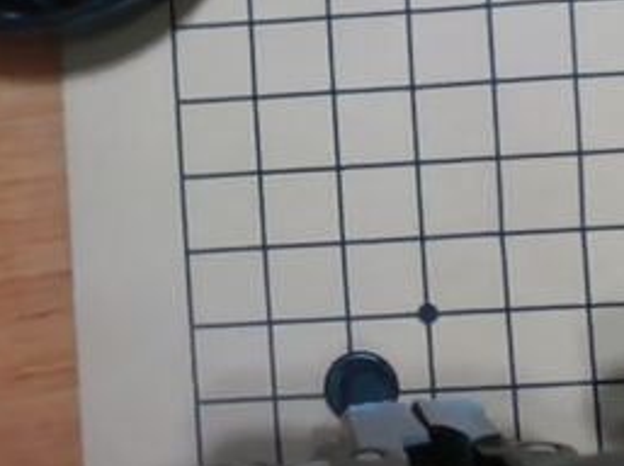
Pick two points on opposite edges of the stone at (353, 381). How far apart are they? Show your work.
True size ≈ 2.2 cm
Edge pixels: (324, 389), (395, 370)
Size in pixels = √((395 − 324)² + (389 − 370)²) = 73 px
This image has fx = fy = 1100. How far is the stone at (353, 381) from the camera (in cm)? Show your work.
Distance = focal length × true size / size in pixels = 1100 × 2.2 / 73 = 33.2 cm
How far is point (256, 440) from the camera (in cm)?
33.0
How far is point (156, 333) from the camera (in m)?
0.332
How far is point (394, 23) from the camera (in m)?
0.329
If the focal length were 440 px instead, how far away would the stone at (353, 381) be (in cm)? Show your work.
Distance = focal length × true size / size in pixels = 440 × 2.2 / 73 = 13.3 cm
